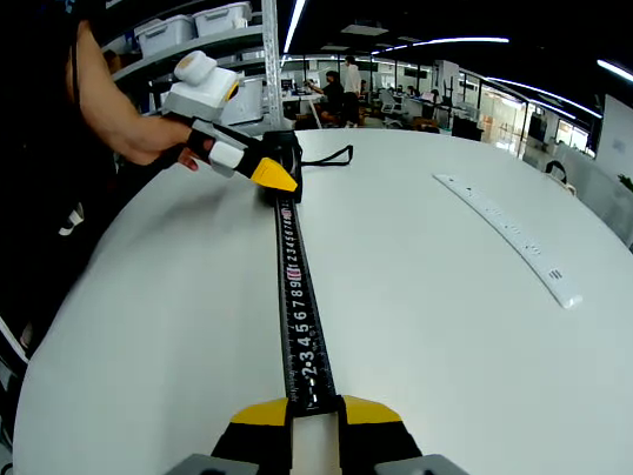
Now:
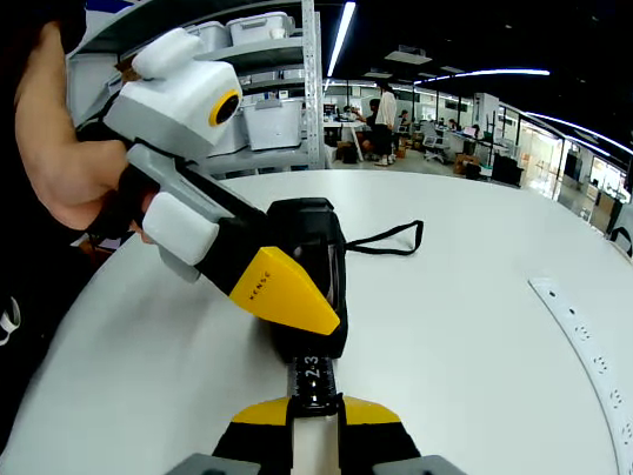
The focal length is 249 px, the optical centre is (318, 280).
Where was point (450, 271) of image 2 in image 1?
[371, 171]
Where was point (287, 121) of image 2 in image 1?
[250, 98]
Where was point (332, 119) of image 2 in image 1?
[290, 93]
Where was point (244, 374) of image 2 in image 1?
[252, 213]
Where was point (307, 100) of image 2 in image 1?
[268, 79]
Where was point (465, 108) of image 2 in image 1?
[424, 75]
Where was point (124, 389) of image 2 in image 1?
[174, 239]
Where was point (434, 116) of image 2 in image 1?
[393, 84]
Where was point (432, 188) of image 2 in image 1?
[371, 136]
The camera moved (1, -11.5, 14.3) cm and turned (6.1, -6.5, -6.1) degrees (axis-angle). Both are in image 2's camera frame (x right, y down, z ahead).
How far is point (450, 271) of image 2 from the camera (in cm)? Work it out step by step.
In image 1: (371, 171)
Lens distortion: too large to triangulate
Estimated depth ≈ 22.7 cm
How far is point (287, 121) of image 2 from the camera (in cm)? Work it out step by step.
In image 1: (250, 98)
Lens distortion: too large to triangulate
Estimated depth ≈ 105.6 cm
